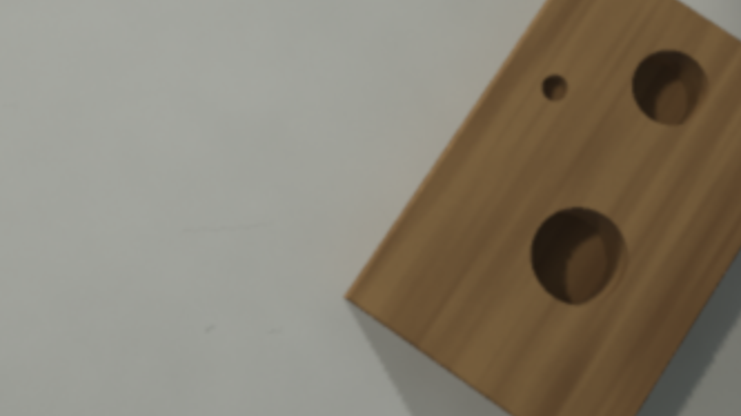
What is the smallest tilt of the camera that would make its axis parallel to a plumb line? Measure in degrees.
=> 5
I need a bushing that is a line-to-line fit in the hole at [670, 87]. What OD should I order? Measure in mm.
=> 17
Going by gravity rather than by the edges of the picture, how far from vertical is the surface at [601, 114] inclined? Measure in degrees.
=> 90
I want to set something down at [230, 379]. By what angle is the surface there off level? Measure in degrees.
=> 0
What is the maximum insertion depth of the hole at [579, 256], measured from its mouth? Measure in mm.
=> 18
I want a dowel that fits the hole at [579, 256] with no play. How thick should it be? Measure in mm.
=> 21
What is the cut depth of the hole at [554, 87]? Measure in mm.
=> 5
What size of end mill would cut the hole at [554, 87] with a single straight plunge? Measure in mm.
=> 6
